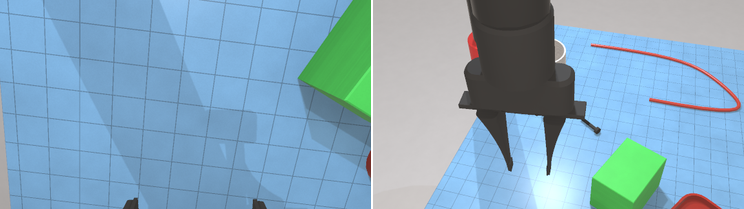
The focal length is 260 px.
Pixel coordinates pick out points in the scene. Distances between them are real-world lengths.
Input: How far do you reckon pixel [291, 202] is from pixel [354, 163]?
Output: 6.2 cm
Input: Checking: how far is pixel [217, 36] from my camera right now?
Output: 18.7 cm
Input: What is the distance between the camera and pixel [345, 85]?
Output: 13.3 cm
